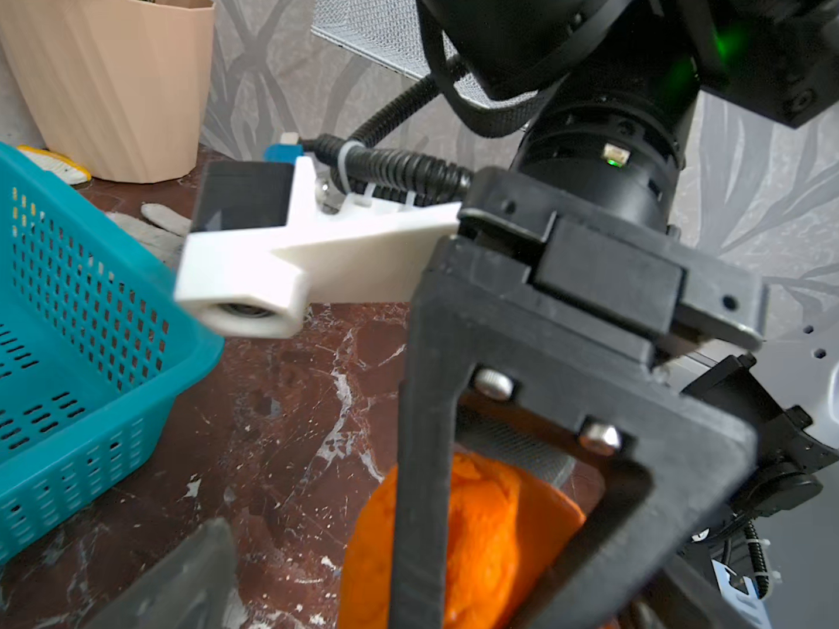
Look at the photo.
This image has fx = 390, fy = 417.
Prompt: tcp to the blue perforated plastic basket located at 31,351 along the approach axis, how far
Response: 0.178 m.

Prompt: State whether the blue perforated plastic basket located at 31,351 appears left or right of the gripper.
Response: Left.

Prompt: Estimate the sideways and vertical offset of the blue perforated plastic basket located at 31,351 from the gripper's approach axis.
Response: 0.276 m to the left / 0.061 m down.

